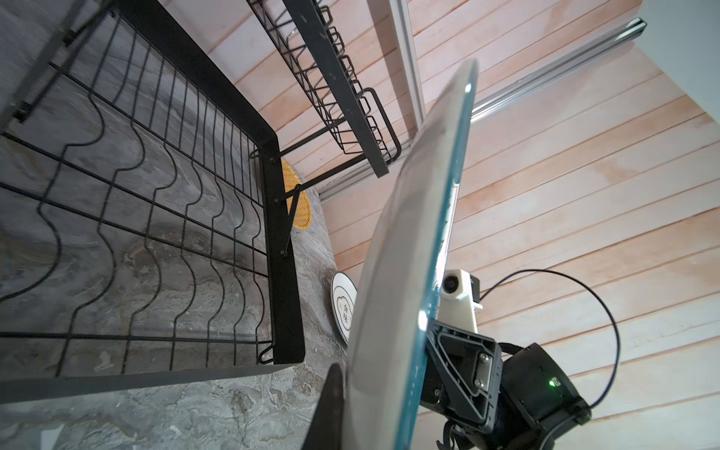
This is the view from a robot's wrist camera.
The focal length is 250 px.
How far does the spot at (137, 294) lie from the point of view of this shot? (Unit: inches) 9.4 in
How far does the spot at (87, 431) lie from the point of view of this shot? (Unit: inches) 7.0 in
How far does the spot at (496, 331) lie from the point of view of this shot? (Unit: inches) 24.0 in
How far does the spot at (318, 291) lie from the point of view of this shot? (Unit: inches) 22.3 in
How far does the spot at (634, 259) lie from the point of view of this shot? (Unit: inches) 21.9 in
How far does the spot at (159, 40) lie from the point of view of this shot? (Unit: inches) 13.7 in
